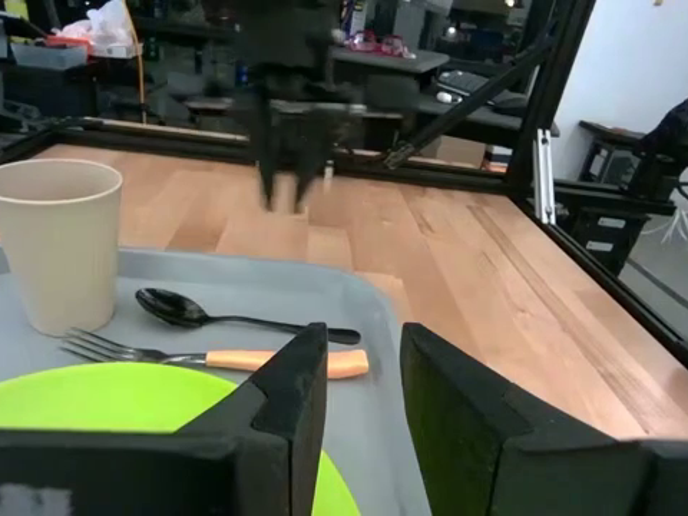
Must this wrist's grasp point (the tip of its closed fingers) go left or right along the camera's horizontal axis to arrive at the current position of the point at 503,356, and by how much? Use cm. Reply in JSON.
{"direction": "right", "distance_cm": 12.4}

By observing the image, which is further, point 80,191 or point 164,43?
point 164,43

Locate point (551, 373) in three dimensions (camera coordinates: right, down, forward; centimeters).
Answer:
(16.2, 9.1, 37.0)

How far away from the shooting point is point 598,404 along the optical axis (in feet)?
1.132

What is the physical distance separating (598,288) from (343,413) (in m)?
0.355

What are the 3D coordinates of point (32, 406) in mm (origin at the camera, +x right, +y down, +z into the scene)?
(-167, 79, 237)

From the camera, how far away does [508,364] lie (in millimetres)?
370

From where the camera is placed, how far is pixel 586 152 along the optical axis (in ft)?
9.862

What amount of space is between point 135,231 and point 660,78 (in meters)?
3.286

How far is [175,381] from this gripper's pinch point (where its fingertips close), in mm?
193

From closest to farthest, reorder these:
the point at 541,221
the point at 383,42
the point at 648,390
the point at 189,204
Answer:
the point at 648,390 → the point at 189,204 → the point at 541,221 → the point at 383,42

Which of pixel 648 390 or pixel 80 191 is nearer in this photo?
pixel 80 191

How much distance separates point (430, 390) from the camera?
0.081m

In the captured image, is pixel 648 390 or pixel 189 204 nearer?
pixel 648 390

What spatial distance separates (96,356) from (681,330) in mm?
508

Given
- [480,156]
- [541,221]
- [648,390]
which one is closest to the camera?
[648,390]

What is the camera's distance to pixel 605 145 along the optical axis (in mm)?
2961

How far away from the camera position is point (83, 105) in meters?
1.786

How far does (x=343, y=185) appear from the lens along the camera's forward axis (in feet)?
2.216

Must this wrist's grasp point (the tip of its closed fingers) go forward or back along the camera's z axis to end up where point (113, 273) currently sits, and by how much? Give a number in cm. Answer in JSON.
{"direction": "forward", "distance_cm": 20.1}

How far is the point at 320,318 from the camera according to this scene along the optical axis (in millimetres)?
387

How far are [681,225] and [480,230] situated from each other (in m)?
3.507

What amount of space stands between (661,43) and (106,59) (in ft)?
9.605

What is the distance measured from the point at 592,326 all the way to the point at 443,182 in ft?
1.164

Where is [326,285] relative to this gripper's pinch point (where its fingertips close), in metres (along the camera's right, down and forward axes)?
(-0.021, 0.005, 0.301)

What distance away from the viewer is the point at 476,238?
581 mm

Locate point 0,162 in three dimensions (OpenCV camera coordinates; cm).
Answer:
(-41.5, -11.5, 53.5)
